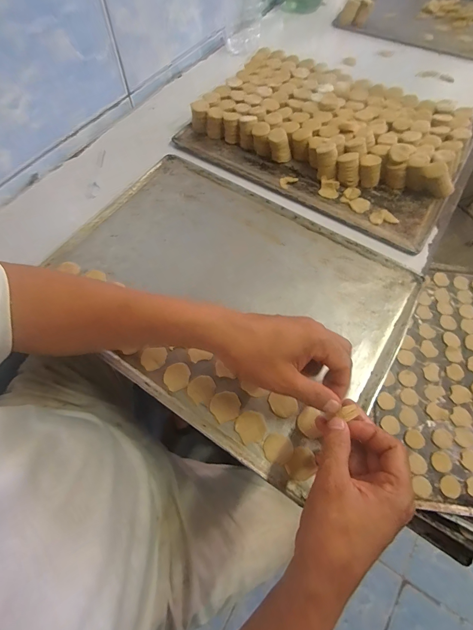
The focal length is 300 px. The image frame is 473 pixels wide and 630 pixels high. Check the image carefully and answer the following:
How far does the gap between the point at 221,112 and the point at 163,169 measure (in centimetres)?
15.5

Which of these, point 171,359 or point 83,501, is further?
point 171,359

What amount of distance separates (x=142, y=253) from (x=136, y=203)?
3.62 inches

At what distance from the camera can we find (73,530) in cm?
27.0

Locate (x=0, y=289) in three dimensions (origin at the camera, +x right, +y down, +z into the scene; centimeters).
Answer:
(-21.8, -2.4, 28.0)

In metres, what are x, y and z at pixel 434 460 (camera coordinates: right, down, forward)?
(0.316, 0.233, 0.485)

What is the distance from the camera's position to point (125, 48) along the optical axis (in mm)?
541

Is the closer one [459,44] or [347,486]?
[347,486]

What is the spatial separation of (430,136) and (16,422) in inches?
27.94

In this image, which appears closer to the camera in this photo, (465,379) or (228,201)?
(228,201)

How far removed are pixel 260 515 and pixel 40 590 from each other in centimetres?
34.0

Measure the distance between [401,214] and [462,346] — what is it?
0.275 m

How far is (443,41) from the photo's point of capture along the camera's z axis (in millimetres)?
757

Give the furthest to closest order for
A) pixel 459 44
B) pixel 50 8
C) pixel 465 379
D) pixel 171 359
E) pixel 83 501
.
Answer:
1. pixel 459 44
2. pixel 465 379
3. pixel 50 8
4. pixel 171 359
5. pixel 83 501

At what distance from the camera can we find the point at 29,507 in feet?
0.824

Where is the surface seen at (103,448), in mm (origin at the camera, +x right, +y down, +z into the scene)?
(-161, 163, 369)

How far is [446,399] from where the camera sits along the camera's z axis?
52.4 cm

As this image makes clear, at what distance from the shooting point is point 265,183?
501mm

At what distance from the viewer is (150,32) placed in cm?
56.4

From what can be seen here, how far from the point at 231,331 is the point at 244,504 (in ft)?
1.185

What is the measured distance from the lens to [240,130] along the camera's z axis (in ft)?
1.726

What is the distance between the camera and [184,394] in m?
0.348

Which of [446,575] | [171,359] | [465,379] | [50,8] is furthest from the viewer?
[446,575]
